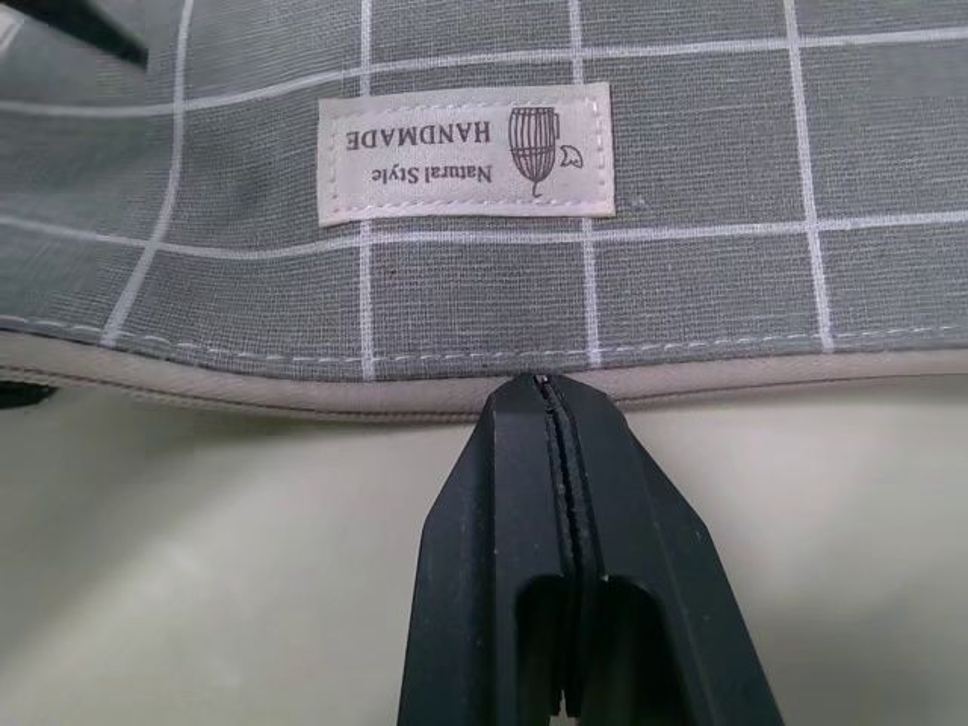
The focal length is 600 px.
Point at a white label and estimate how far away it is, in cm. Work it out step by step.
Pixel: (465, 153)
Edges: (316, 159), (613, 149)
Size in the image = √((613 − 316)² + (159 − 149)²) = 297 px
Real size ≈ 5.2 cm
Depth = focal length × real size ÷ size in the image = 600 × 5.2 ÷ 297 = 10.5 cm
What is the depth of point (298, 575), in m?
0.100
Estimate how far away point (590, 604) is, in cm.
5.9
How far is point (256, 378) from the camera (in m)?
0.096
